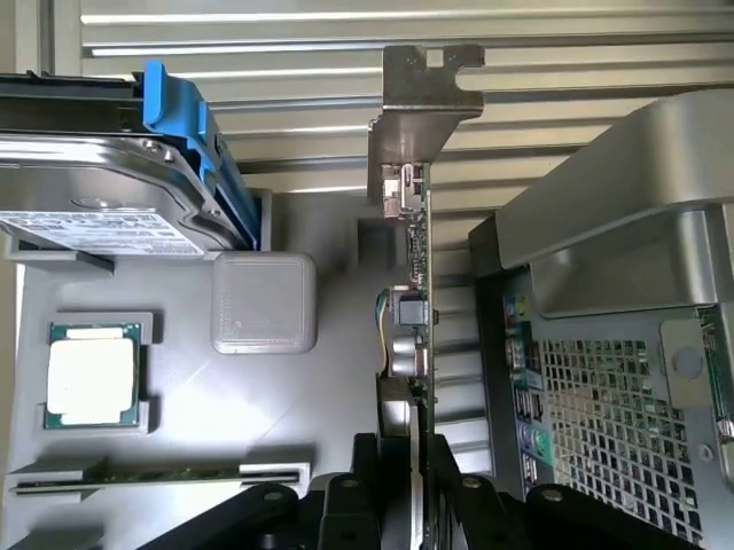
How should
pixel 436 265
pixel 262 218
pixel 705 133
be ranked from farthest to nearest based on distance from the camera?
pixel 436 265 → pixel 262 218 → pixel 705 133

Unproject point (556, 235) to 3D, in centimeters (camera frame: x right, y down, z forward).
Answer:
(7.2, -1.7, 17.1)

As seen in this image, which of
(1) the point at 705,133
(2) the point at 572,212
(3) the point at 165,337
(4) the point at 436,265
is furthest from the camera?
(4) the point at 436,265

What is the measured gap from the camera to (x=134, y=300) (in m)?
0.252

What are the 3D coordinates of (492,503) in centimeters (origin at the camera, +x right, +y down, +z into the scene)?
(2.6, 4.5, 9.0)

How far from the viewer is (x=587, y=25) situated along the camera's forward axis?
12.32 inches

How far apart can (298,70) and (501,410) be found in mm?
243

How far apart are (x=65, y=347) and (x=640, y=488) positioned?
0.872 feet

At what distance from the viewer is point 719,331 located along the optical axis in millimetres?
125

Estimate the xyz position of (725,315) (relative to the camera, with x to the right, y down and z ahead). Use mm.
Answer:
(101, 10, 125)

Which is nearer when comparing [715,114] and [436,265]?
[715,114]

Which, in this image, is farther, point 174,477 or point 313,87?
point 313,87

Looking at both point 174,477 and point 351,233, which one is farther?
point 351,233

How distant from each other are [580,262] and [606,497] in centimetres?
9.2

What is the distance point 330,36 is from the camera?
29.4cm

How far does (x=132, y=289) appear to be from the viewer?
9.96 inches

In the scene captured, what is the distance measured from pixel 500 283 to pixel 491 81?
0.141 meters

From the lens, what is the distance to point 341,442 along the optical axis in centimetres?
25.3

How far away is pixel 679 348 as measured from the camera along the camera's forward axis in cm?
12.3

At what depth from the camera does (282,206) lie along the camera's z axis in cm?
27.1

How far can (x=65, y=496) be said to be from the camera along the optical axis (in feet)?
0.702

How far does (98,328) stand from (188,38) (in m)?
0.189

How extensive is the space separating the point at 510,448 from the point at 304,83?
254 millimetres
